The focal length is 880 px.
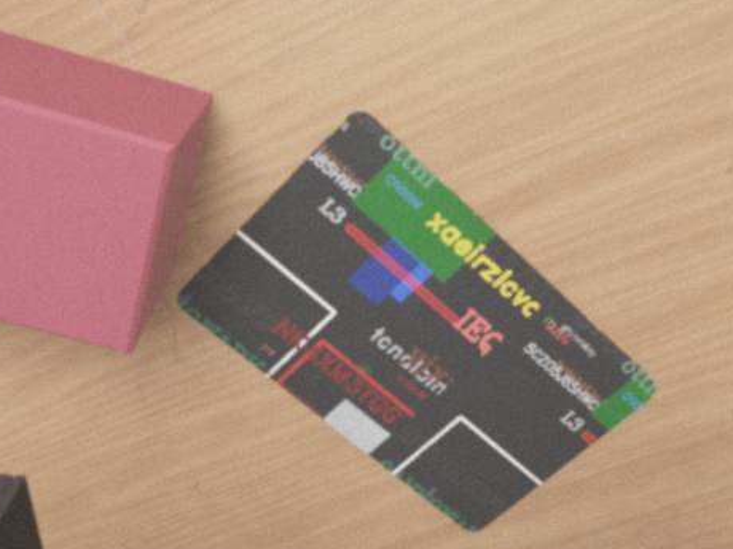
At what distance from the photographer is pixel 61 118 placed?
0.12 metres

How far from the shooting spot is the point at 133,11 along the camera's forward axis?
0.493ft

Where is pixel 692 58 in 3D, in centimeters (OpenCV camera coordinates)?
(5.7, -3.8, 15.2)

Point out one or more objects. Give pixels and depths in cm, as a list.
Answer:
- card (415, 328): 17.5 cm
- block (26, 177): 12.8 cm

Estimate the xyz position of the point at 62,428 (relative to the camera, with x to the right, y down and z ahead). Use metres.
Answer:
(-0.064, 0.033, 0.187)

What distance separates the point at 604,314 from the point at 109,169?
0.10m

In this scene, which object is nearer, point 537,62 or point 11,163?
point 11,163

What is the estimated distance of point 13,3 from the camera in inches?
5.91

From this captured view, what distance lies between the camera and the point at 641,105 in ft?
0.51

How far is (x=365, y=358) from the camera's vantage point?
178 mm

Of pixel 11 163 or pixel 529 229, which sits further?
pixel 529 229

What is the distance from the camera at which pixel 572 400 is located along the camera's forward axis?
18.1cm

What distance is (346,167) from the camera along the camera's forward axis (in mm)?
161

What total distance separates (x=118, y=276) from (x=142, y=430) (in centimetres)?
6.3

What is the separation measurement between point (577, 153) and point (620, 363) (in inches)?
1.81

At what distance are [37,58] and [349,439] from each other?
0.10 metres

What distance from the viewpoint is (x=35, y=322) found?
138mm
